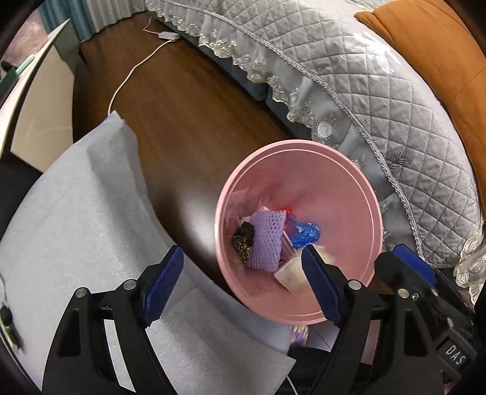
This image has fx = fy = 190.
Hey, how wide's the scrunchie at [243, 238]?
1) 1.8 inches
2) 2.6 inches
1
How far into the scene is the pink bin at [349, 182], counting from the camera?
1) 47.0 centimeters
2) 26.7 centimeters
2
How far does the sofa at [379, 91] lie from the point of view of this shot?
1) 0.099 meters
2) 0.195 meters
2
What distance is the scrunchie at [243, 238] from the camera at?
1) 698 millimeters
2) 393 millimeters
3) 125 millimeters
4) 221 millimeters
2
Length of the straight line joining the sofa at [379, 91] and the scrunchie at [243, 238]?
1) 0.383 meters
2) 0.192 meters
1
